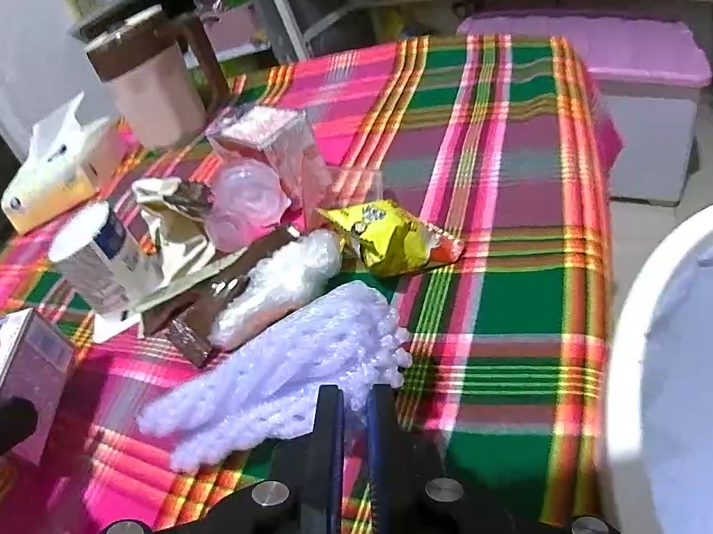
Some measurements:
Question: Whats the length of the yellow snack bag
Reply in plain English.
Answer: The real-world length of the yellow snack bag comes to approximately 5.7 centimetres.

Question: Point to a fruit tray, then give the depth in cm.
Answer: I can't find the fruit tray in this picture.

